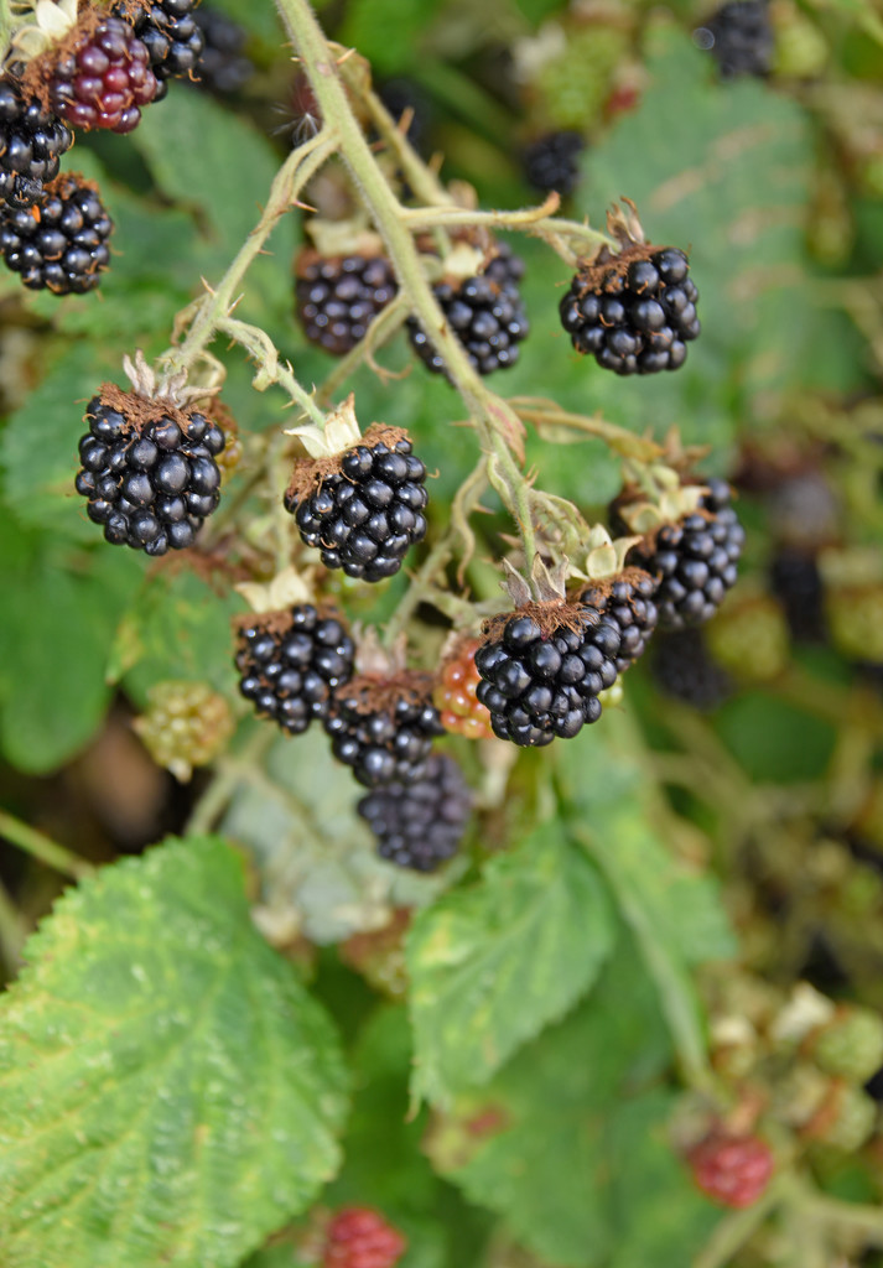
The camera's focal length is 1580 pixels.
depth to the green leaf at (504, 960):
10.1 inches.
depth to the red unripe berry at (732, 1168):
10.8 inches.
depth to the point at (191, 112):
10.6 inches.
